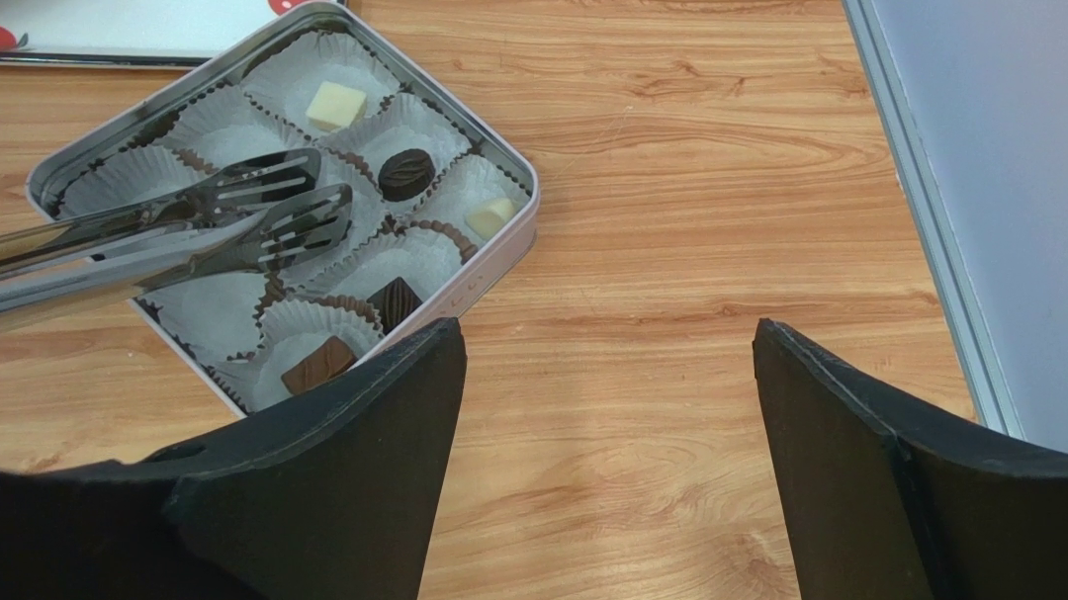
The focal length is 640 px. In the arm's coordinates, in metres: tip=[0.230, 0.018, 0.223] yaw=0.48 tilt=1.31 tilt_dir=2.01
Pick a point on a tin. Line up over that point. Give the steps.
Tin: pixel (500, 262)
Going straight down, the gripper lands at: (548, 457)
Error right in the image: about -0.032 m
Error up in the image: about 0.100 m
Image right, in the arm's axes = (cos(yaw), sin(yaw)) = (cos(0.48), sin(0.48)) = (0.887, 0.462)
Image up, in the arm's axes = (-sin(yaw), cos(yaw)) = (-0.462, 0.887)
Move = error right * image right + error up * image up = -0.032 * (0.887, 0.462) + 0.100 * (-0.462, 0.887) = (-0.075, 0.074) m
Goal = tip + move = (0.230, 0.018) + (-0.075, 0.074) = (0.155, 0.092) m
Distance to move = sqrt((-0.075)^2 + 0.074^2) = 0.105 m
Lined up already (within 0.02 m)? 0.105 >= 0.02, so no
